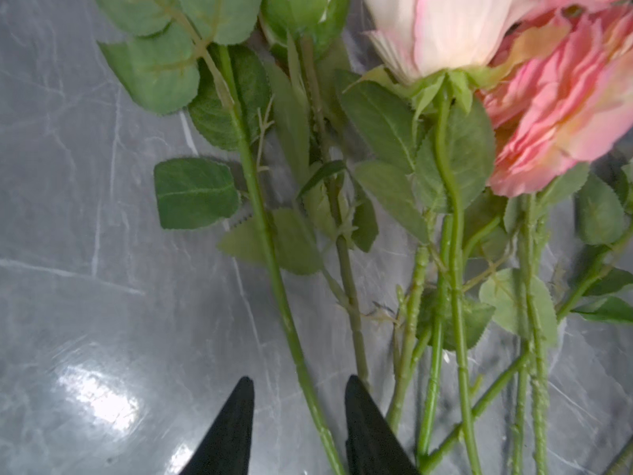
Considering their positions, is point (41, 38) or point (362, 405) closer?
point (362, 405)

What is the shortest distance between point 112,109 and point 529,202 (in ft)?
0.71

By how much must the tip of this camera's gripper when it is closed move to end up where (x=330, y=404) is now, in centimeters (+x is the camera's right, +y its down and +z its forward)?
(1.2, 3.0, 4.3)

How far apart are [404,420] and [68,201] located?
0.20 m

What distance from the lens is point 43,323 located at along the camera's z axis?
0.10 m

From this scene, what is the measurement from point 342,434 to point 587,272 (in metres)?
0.22

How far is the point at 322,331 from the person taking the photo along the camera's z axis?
0.14 m

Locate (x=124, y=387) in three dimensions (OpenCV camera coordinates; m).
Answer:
(-0.081, 0.059, 0.107)

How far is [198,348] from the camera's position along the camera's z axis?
4.65 inches

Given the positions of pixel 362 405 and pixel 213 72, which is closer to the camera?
pixel 362 405

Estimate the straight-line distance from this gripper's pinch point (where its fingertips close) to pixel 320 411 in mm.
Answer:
47

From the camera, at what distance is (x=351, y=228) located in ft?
0.45

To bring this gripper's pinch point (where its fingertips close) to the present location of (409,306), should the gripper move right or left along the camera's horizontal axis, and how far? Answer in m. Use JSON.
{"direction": "right", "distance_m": 0.056}

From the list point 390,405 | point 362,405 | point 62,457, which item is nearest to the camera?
point 362,405

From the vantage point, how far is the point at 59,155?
106 millimetres

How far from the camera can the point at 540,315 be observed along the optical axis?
0.524ft

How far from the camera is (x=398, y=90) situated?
0.391 feet

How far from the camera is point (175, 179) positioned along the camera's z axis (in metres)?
0.11

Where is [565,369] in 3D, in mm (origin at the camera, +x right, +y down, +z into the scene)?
(186, 93, 207)

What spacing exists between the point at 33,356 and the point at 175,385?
0.05 m

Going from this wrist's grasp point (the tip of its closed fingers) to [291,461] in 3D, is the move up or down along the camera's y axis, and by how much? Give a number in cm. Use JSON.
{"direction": "down", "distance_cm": 5.2}

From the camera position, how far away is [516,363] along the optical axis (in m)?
0.17

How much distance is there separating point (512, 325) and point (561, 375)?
8.8cm

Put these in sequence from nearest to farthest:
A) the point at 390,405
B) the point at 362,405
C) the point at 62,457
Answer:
the point at 362,405
the point at 62,457
the point at 390,405

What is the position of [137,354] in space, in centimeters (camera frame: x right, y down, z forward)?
(-7.7, 4.7, 10.9)

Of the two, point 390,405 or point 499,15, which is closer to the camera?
point 499,15

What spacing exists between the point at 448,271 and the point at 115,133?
0.17m
